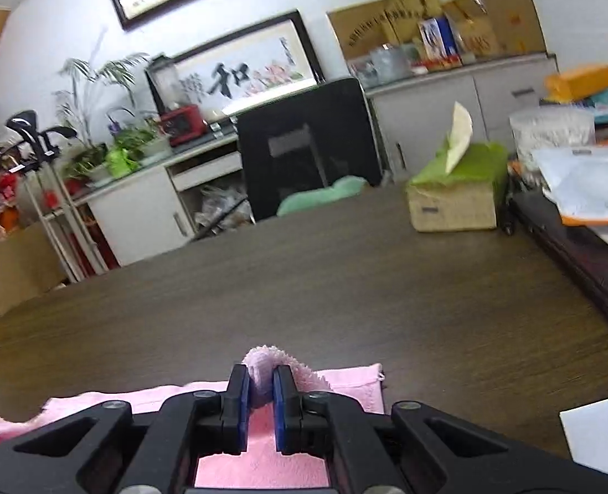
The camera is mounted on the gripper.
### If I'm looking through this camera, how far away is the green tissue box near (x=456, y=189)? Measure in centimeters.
About 38.8cm from the camera.

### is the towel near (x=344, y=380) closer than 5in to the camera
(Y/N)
N

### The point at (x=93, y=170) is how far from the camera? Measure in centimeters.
It's 166.1cm away.

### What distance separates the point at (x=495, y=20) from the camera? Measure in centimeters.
I'd say 134.7cm.

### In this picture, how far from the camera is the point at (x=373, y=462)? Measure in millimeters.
Somewhere near 65mm.

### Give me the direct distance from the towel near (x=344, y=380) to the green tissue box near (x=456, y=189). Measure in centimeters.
Roughly 22.8cm in a straight line.

